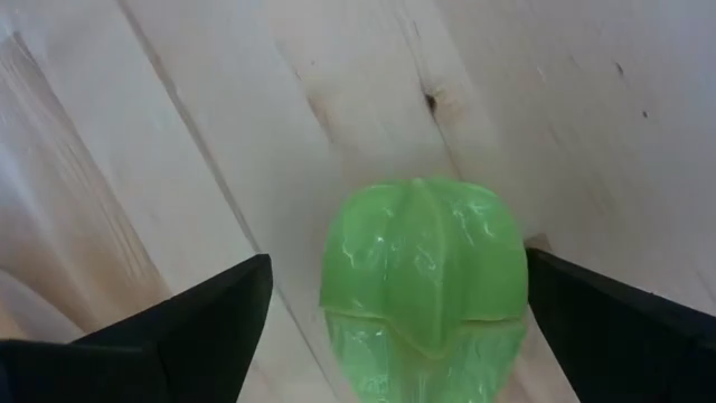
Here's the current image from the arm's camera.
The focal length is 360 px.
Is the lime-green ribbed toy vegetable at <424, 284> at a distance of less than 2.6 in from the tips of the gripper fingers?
Yes

